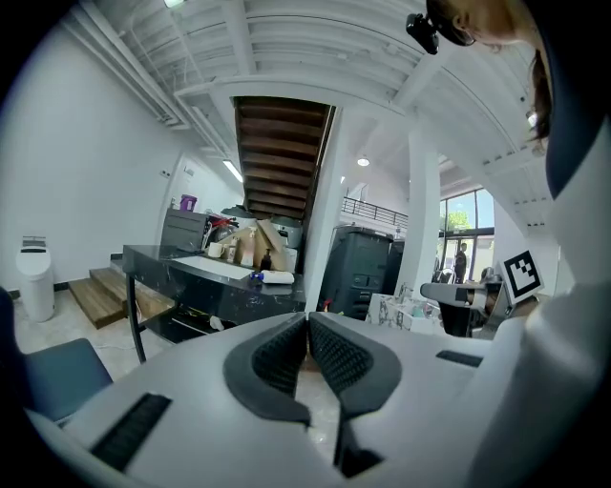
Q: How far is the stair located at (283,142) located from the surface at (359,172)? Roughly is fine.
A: Around 298 centimetres.
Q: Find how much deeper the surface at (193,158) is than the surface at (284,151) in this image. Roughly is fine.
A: Around 35 centimetres.
